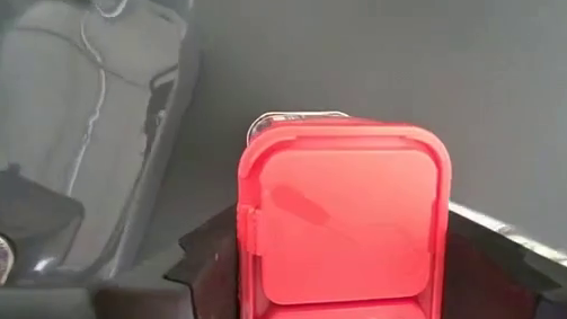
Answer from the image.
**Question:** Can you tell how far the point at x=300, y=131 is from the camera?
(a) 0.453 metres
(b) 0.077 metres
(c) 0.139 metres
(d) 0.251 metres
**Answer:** (b)

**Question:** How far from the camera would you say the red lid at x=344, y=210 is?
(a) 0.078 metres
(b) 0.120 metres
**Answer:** (a)

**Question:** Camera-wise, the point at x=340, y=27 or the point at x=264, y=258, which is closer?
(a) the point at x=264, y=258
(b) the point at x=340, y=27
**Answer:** (a)

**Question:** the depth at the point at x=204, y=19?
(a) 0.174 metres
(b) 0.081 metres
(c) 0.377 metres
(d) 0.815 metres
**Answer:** (a)

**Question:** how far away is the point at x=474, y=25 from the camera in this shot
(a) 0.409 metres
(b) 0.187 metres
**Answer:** (b)

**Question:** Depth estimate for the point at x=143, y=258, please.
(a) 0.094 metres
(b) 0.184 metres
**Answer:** (b)

